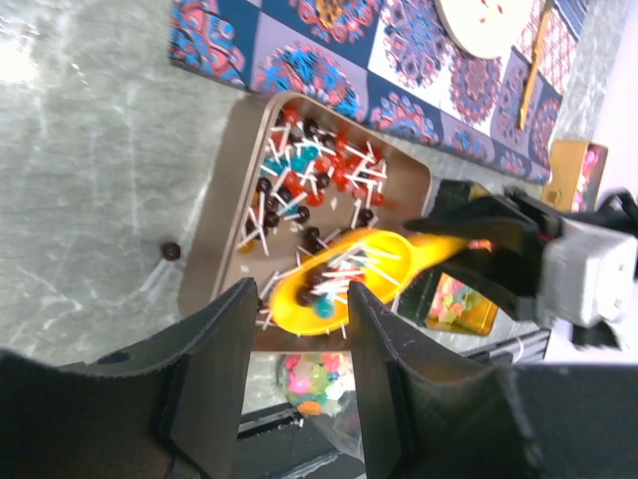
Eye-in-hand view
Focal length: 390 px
### Report the depth value at the point at <25, 142>. Measure in inches. Answer in JSON.
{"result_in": 8.6}

### Report the depth value at the point at <36, 200>. Measure in inches. Answer in JSON.
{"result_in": 9.0}

### Report the depth value at the point at <284, 413>. Measure in inches. Answer in JSON.
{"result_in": 15.8}

### Report the depth value at the point at <555, 218>. Measure in inches. Answer in JSON.
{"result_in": 9.9}

### Report the depth value at the point at <53, 205>. Measure in inches. Answer in JSON.
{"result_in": 9.2}

### Report the depth value at the point at <489, 204>. Measure in inches. Answer in JSON.
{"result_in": 12.5}

